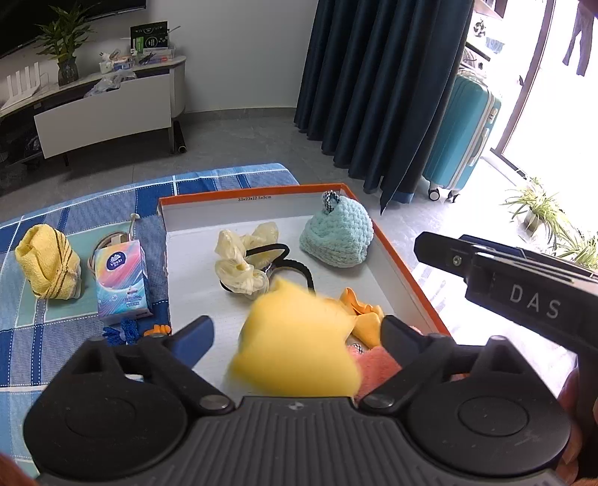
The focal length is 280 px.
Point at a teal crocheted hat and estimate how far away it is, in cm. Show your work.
Location: (339, 233)
Endpoints: (325, 262), (355, 200)
Size in pixels = sqrt((355 - 325)^2 + (262 - 200)^2) = 69 px
Actual size: about 7.2 cm
Depth = focal length * actual size / size in pixels = 280 * 7.2 / 69 = 29.2 cm
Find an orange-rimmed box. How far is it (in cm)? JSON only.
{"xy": [194, 218], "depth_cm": 30.8}
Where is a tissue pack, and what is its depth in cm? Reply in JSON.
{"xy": [121, 270], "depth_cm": 22.3}
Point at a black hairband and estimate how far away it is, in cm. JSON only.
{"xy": [279, 262], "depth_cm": 28.5}
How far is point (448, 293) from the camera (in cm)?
85.0
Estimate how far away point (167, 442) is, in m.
0.04
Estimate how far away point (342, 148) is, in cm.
120.1
